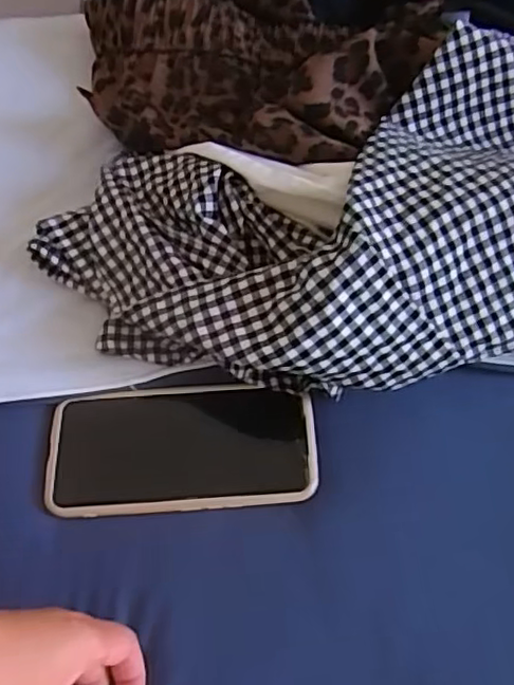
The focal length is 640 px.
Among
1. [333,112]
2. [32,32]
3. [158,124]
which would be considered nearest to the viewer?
[333,112]

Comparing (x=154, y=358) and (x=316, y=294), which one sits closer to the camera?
(x=316, y=294)

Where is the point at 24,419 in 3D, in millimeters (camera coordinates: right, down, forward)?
(-154, 50, 430)

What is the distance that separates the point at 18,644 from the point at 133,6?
0.47m

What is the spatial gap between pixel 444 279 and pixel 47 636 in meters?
0.28

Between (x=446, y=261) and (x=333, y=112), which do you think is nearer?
(x=446, y=261)

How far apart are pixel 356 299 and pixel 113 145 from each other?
0.28 m

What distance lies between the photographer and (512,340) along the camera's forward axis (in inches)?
15.42

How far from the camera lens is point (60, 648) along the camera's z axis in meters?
0.31

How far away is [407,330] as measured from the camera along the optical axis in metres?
0.38

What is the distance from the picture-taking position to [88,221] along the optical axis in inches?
17.88

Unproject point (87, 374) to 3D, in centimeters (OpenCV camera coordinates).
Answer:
(-11.5, 2.1, 43.7)

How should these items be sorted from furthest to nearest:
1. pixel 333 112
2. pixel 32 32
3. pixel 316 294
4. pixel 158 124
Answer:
pixel 32 32, pixel 158 124, pixel 333 112, pixel 316 294

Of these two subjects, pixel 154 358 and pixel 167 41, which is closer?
pixel 154 358

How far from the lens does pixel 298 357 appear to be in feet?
1.21

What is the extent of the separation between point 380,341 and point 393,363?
0.02m

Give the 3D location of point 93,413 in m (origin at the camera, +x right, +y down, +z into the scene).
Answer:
(-0.109, 0.047, 0.433)

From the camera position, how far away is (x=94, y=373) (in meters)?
0.44

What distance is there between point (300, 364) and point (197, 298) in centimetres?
7.6

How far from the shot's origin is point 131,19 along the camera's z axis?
1.714ft

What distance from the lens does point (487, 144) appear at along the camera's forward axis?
449mm

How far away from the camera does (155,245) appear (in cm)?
41.5

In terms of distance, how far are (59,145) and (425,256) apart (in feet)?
1.09
